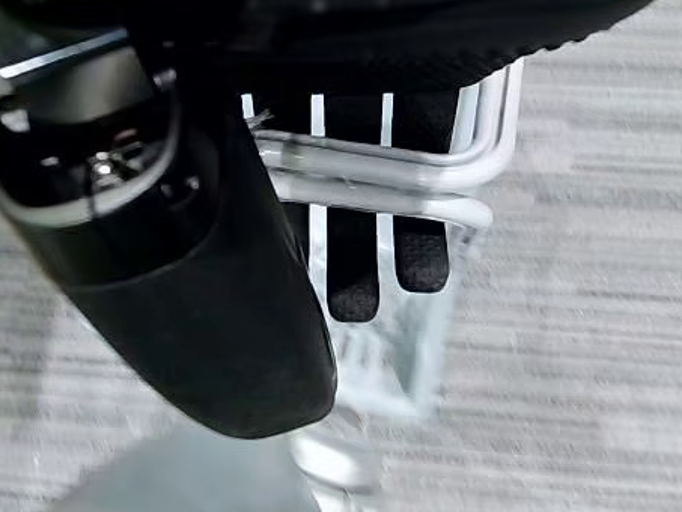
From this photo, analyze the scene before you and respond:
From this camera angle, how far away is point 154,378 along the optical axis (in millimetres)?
68

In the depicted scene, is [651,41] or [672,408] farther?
[651,41]

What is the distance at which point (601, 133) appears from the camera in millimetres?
674

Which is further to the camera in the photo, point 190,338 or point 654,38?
point 654,38

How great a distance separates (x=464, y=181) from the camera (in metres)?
0.111

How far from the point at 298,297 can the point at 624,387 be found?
2.201 ft

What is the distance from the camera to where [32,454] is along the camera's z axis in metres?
0.599

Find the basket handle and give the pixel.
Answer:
(366,170)

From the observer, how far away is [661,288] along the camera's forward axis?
24.93 inches

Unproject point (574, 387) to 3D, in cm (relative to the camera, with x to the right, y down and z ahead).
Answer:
(30.0, 16.9, 61.0)

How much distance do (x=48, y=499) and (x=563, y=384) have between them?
0.687 metres

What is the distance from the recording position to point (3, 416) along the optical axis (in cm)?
60.7

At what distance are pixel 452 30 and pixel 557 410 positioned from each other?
0.650 meters

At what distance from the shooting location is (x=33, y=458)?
0.598 meters

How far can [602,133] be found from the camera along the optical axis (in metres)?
0.674

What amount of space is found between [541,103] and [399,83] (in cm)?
69.2

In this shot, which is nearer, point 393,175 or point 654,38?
point 393,175

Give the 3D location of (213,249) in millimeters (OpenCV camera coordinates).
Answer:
(-16, -1, 55)
